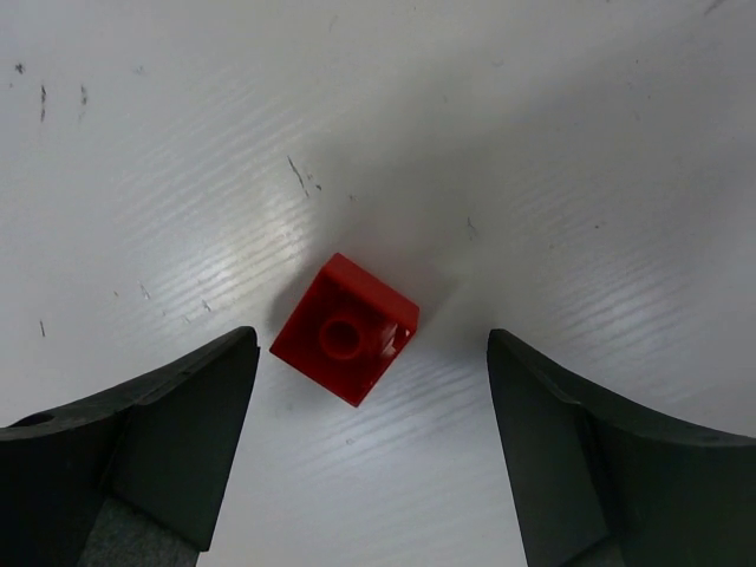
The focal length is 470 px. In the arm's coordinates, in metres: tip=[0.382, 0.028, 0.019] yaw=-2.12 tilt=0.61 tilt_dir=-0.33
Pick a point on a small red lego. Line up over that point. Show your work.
Small red lego: at (345, 331)
Spot straight below the gripper: (370, 339)
Gap right in the picture ≈ -0.006 m
Gap up in the picture ≈ 0.006 m
Picture right, in the arm's axes = (cos(yaw), sin(yaw)) = (cos(-2.12), sin(-2.12)) = (-0.522, -0.853)
Picture up, in the arm's axes = (-sin(yaw), cos(yaw)) = (0.853, -0.522)
Move = gap right × picture right + gap up × picture up = -0.006 × (-0.522, -0.853) + 0.006 × (0.853, -0.522) = (0.008, 0.002) m
New position = tip + move = (0.382, 0.028) + (0.008, 0.002) = (0.390, 0.030) m
Length of the move = √(0.008² + 0.002²) = 0.008 m
Lined up before moving (within 0.02 m)? 0.008 < 0.02, so yes
